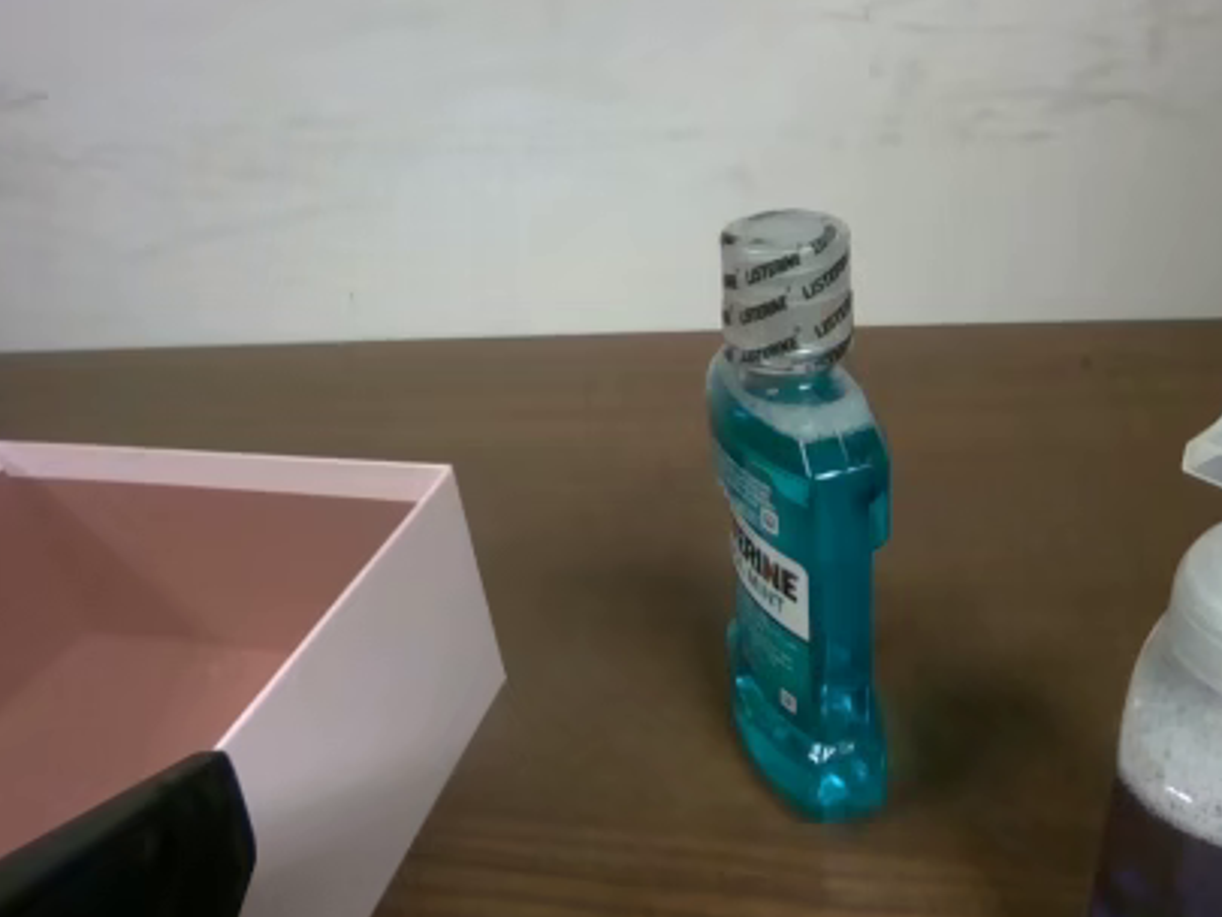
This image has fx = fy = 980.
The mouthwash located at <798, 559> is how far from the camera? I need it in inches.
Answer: roughly 9.9 in
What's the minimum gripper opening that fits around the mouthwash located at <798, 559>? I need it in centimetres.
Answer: roughly 4.2 cm
